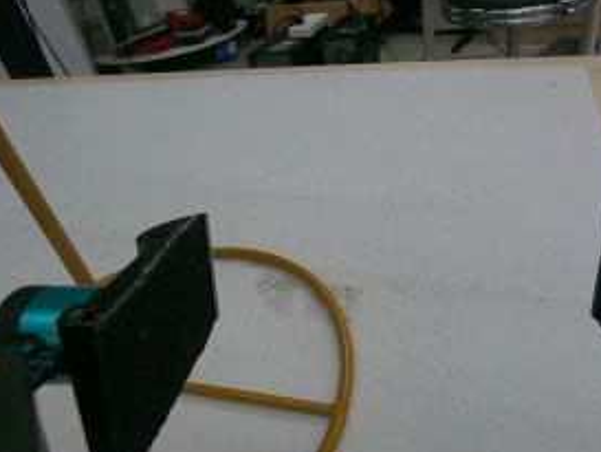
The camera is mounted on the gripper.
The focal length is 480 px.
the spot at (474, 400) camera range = 6.3in
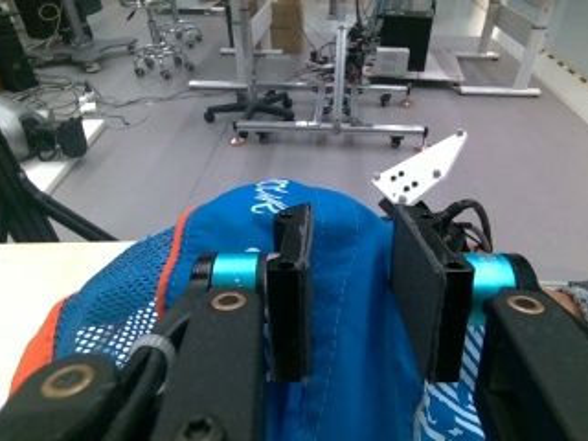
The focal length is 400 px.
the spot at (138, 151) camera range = 77.9in
